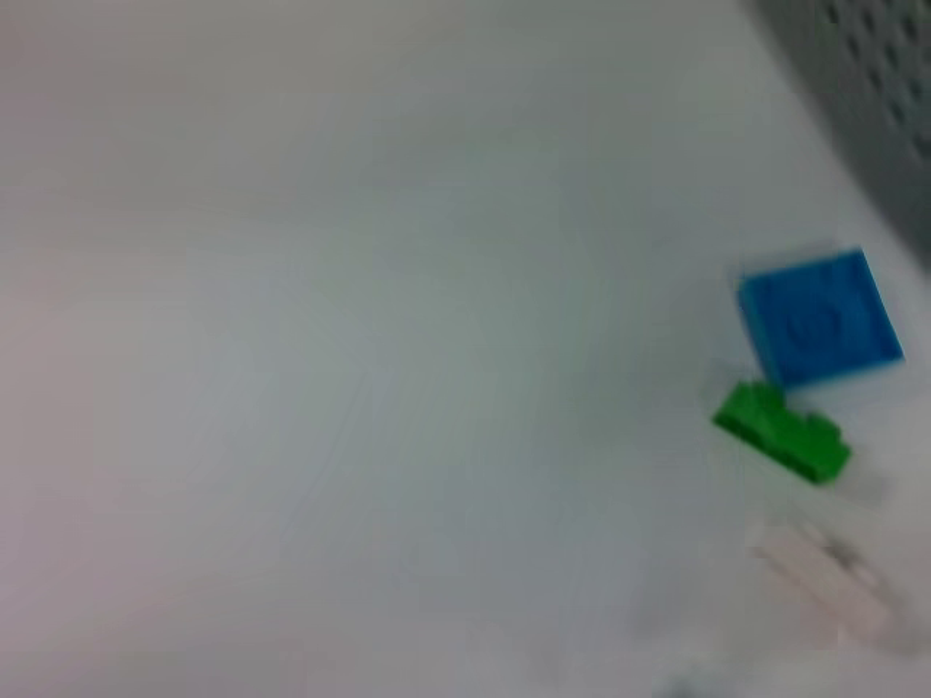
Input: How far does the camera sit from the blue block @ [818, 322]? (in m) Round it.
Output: 0.23m
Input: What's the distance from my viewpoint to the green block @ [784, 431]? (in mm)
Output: 221mm
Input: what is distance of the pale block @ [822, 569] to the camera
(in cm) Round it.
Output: 22cm
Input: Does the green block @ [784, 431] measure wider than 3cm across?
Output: No
